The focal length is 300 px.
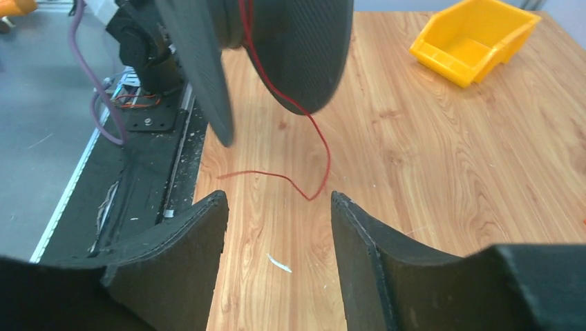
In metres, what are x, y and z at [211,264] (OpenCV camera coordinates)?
(-0.031, 0.039, 0.115)

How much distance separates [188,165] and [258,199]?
0.12 metres

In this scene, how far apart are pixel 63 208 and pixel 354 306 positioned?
16.02 inches

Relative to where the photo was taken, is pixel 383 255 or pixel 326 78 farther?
pixel 326 78

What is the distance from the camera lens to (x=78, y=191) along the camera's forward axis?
379 millimetres

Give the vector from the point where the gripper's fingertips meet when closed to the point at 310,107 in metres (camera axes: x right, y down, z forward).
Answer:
(0.019, -0.054, 0.041)

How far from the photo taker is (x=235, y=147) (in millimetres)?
430

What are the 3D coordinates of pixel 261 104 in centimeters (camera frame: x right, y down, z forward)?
(-4.6, -9.6, 48.2)

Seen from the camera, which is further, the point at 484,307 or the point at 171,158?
the point at 171,158

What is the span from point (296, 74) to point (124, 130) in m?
0.35

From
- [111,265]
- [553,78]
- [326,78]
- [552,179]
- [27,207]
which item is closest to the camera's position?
[111,265]

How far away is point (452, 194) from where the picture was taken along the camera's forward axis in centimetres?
38.5

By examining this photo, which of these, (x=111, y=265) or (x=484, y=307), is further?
(x=111, y=265)

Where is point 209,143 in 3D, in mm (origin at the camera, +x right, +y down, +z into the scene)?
(-118, -30, 434)

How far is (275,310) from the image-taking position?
0.998 ft

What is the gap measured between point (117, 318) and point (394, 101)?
49.4 cm

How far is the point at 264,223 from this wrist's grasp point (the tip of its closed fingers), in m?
0.22

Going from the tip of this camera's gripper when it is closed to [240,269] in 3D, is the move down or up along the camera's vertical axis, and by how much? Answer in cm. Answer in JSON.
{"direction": "down", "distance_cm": 9.9}

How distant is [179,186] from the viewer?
39.6 cm

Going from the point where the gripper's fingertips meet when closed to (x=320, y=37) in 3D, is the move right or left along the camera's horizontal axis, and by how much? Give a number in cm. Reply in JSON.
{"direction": "right", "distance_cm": 2.2}

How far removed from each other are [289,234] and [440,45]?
1.546 ft

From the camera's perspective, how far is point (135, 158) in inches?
16.19

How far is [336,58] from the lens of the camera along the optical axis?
0.500 feet

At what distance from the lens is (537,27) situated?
61.8 cm

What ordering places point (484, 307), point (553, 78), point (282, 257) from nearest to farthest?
point (484, 307)
point (282, 257)
point (553, 78)

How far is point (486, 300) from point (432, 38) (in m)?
0.60

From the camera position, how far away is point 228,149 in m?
0.43
